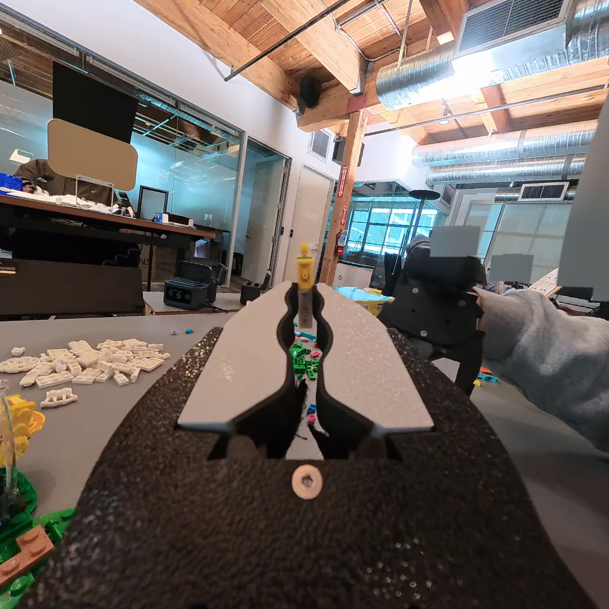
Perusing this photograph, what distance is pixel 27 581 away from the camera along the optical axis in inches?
4.11

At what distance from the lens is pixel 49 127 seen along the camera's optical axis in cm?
111.3

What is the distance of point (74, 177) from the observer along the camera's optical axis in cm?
123.7

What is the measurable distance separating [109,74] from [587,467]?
4.460m

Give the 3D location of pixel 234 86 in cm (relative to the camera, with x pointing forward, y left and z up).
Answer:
(358.6, 97.7, 305.6)

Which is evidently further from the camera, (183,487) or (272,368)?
(272,368)

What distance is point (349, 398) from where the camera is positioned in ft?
0.229

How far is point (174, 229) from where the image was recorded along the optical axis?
1.551m

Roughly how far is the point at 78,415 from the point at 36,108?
12.933 ft

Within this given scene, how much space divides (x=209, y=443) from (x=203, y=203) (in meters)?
4.339

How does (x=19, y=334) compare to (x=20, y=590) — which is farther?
(x=19, y=334)

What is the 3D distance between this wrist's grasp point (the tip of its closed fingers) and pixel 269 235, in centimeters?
506.6

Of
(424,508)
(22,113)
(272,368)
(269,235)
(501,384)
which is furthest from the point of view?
(269,235)

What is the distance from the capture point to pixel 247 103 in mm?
3774

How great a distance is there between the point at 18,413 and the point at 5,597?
71 mm

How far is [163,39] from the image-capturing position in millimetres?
2941

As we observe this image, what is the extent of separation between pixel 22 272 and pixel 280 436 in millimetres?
513

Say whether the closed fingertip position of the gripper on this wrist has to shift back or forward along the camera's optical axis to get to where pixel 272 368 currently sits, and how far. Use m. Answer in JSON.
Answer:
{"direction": "back", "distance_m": 0.065}

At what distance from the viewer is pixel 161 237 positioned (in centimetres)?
156.9

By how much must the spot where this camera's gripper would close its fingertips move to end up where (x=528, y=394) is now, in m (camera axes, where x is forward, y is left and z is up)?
(0.144, -0.251, -0.111)

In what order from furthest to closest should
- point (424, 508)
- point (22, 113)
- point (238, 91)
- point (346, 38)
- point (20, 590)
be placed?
1. point (238, 91)
2. point (346, 38)
3. point (22, 113)
4. point (20, 590)
5. point (424, 508)

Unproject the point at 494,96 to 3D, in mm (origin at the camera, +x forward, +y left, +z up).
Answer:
(3498, -2608, 2842)

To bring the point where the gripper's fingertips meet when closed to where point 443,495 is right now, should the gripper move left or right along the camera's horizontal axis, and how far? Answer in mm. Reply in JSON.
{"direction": "right", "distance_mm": 25}

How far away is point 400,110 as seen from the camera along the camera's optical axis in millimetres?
4137

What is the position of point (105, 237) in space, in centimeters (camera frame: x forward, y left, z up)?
(138.3, 107.9, 36.5)

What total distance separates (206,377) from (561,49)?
3.164 m

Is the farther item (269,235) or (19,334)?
(269,235)
